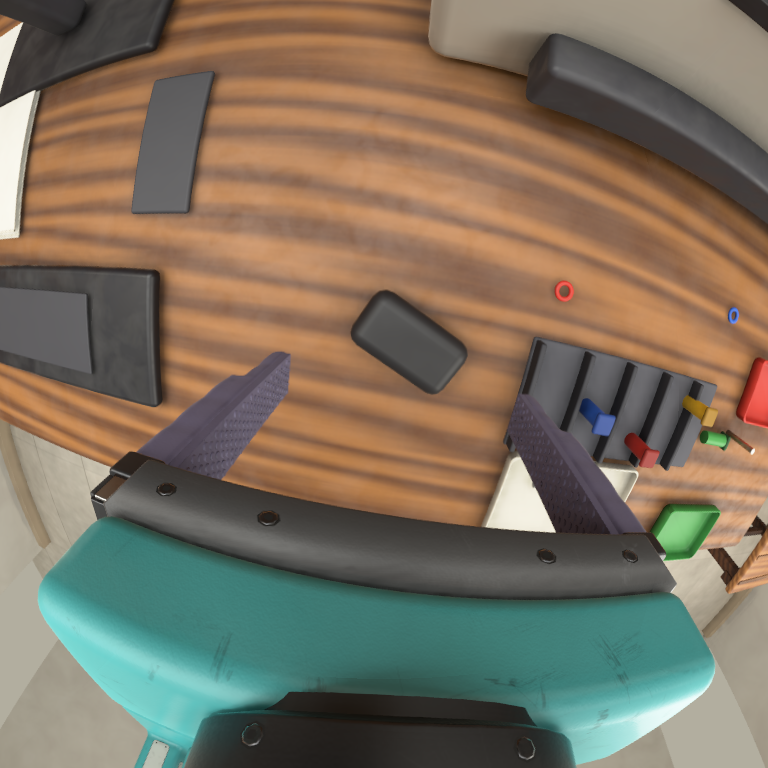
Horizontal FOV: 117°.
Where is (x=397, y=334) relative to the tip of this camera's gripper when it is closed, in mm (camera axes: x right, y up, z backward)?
(1, 48, -118)

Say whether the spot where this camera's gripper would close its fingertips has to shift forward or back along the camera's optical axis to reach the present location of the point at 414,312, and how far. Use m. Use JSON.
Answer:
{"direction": "forward", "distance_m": 0.116}

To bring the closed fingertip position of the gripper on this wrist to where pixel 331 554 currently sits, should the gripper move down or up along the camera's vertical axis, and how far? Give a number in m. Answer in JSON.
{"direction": "down", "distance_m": 0.026}

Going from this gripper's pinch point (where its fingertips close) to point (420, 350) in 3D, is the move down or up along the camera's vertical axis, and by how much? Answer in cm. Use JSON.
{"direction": "up", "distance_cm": 3.5}

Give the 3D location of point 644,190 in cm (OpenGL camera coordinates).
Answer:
(26.6, 19.8, -28.3)

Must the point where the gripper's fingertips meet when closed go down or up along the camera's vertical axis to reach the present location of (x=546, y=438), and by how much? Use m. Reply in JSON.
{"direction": "down", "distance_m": 0.019}

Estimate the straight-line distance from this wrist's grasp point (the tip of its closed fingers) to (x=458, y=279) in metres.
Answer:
0.171

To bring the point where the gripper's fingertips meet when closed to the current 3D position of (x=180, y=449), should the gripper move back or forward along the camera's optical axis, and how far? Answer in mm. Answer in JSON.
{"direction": "back", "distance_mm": 108}

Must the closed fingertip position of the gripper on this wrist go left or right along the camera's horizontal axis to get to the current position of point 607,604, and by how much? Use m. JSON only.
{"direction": "right", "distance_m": 0.033}

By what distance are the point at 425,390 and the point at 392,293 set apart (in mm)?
94

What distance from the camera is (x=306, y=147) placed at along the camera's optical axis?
0.296 meters

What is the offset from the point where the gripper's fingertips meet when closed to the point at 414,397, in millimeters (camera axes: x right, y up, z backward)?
(20, -9, -168)

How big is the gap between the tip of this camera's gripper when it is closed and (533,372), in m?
0.185

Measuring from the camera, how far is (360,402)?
38.2cm

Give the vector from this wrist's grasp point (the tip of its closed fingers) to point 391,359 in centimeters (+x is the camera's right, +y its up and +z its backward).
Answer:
(-0.4, 2.7, -12.7)

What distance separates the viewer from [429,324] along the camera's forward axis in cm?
32.6

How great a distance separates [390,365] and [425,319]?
2.06 inches

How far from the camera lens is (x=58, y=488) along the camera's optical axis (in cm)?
155.6

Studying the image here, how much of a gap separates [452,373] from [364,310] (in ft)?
0.321

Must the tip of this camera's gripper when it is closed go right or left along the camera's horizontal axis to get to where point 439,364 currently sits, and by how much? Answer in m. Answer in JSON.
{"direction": "right", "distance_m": 0.039}
